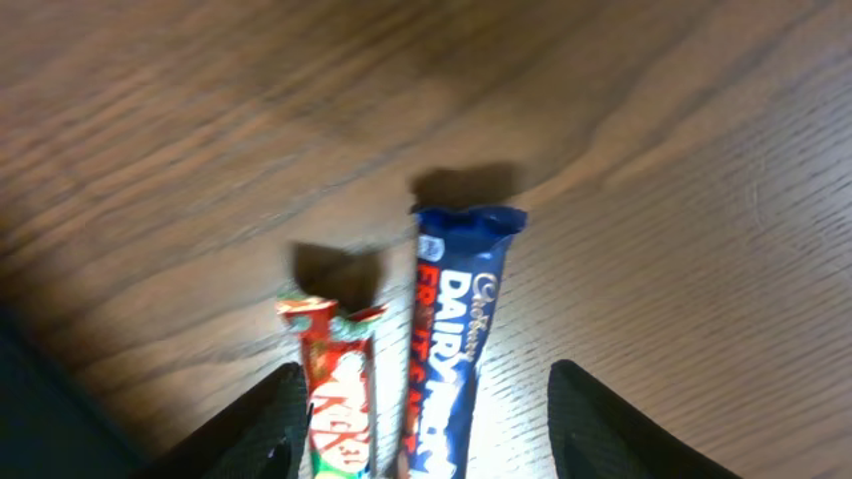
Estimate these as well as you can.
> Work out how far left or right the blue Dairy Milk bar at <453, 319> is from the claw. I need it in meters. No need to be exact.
0.01 to the right
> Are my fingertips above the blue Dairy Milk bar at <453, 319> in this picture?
no
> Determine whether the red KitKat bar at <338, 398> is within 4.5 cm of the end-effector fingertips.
no
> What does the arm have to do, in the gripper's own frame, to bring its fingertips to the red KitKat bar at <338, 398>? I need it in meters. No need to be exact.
0.03 to the left / 0.05 down / 0.05 forward
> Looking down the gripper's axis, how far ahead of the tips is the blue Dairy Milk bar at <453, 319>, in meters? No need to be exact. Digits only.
0.05
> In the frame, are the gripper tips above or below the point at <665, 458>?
above
